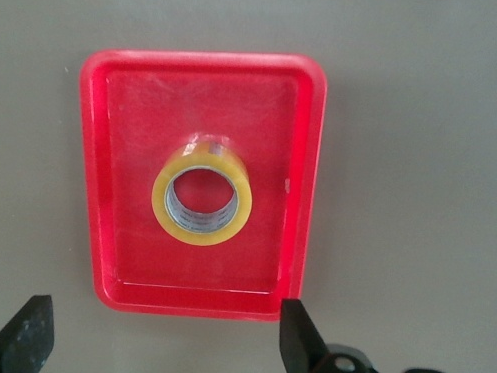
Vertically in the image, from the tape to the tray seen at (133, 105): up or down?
up
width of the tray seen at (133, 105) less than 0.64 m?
yep
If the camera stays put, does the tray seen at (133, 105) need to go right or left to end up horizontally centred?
right
